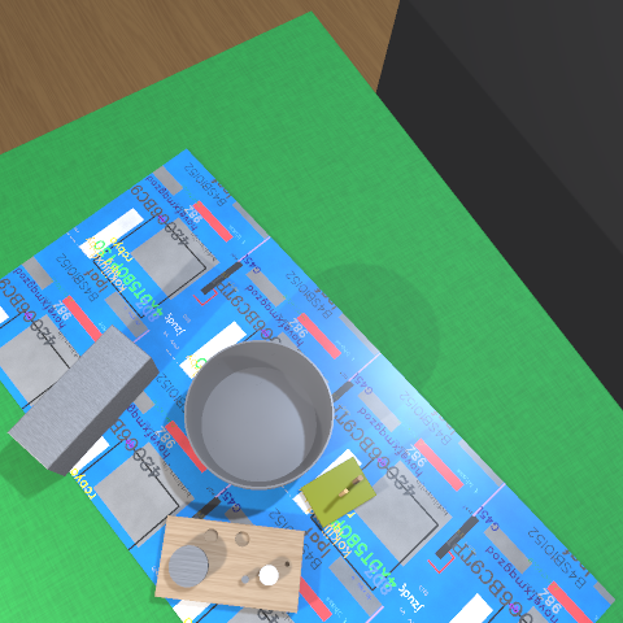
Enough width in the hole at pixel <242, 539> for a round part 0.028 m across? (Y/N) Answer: N
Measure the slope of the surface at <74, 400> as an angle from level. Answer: 0°
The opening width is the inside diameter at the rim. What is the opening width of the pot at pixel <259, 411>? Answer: 0.139 m
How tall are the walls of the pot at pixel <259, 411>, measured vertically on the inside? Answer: 0.058 m
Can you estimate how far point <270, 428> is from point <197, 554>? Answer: 0.141 m
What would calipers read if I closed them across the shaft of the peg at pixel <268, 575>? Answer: 0.018 m
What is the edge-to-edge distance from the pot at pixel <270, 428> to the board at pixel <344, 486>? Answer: 0.014 m
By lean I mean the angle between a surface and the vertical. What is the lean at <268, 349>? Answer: 6°
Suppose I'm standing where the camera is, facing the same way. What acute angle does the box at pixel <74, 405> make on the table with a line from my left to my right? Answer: 52°
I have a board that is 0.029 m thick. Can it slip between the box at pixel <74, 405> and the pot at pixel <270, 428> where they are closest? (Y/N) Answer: Y
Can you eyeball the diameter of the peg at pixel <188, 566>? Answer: 0.037 m
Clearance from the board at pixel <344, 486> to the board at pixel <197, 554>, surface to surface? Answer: 0.018 m
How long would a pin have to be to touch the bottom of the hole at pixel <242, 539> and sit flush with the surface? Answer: 0.005 m
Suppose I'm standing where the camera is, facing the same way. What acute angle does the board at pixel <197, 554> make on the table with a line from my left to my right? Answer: 5°
